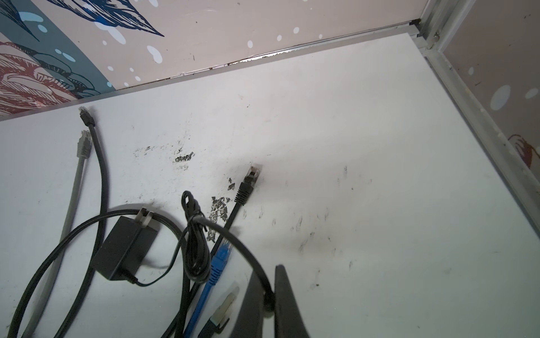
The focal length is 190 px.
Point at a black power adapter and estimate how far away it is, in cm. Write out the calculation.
Location: (117, 259)
Edges: (110, 232), (144, 256)
Size in pixels = √((144 − 110)² + (256 − 232)²) = 42 px
Real size ≈ 4.2 cm
Depth = focal length × real size ÷ size in pixels = 190 × 4.2 ÷ 42 = 19.0 cm
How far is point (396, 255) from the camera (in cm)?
16.9
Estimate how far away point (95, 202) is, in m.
0.247
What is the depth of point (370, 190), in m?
0.196
